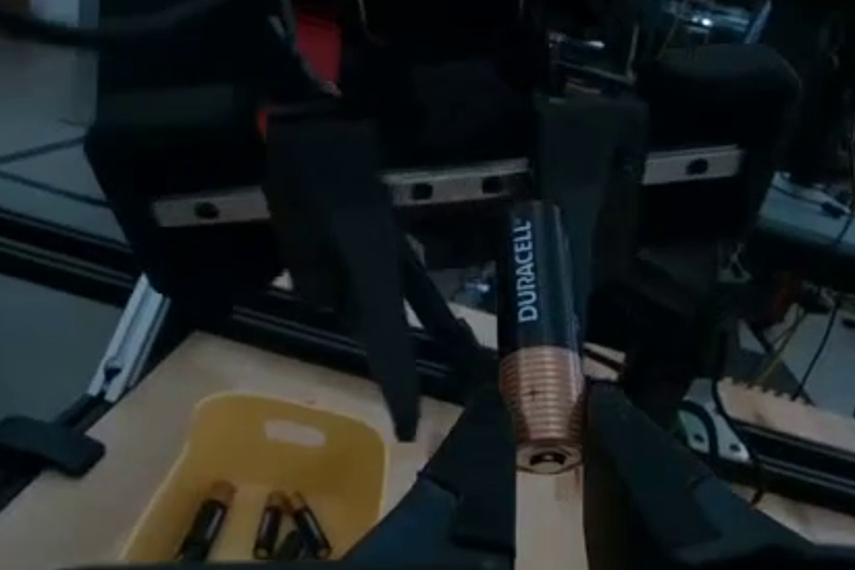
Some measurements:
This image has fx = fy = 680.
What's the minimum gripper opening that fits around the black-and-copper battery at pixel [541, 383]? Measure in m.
0.013 m

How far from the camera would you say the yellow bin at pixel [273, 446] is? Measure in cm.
37.1 cm

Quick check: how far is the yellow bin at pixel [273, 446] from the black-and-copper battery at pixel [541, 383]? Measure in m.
0.299 m

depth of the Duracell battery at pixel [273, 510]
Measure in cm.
36.2 cm

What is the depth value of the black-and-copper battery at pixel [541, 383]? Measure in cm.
10.5 cm

